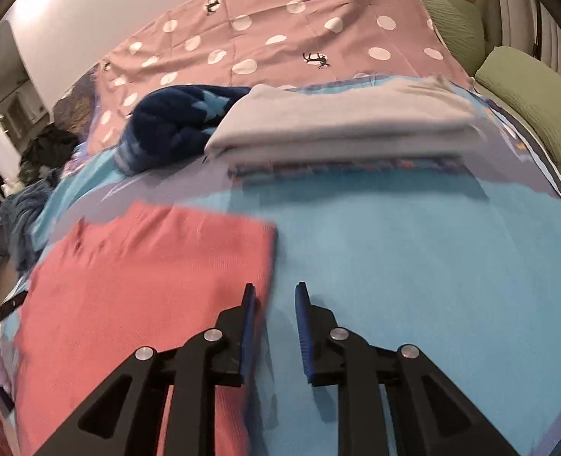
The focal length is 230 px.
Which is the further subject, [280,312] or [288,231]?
[288,231]

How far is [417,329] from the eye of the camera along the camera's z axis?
0.10 metres

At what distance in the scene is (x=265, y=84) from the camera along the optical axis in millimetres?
500

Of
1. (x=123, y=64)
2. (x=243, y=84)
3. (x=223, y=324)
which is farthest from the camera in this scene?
(x=123, y=64)

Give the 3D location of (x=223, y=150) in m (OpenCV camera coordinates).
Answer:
(-0.041, -0.057, 0.161)

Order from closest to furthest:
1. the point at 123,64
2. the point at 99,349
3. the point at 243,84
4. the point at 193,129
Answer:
the point at 99,349
the point at 193,129
the point at 243,84
the point at 123,64

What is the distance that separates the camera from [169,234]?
0.17m

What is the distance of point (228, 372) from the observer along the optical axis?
64 millimetres

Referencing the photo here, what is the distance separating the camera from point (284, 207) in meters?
0.17

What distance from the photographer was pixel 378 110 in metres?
0.14

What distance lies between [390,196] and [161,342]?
184mm

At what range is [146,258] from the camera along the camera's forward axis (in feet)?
0.53

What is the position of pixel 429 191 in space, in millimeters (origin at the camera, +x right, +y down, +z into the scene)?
(116, -28, 153)

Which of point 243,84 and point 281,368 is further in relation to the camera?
point 243,84

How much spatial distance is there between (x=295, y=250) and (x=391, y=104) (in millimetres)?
133

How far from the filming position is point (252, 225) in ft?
0.51

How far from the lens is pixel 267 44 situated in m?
0.57

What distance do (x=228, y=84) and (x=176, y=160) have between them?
37.8 centimetres

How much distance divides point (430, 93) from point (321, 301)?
0.19 meters

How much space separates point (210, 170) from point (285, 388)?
0.658ft

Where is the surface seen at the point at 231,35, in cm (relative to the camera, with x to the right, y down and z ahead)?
(-17.1, -69.0, 60.8)

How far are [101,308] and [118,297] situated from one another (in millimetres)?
24
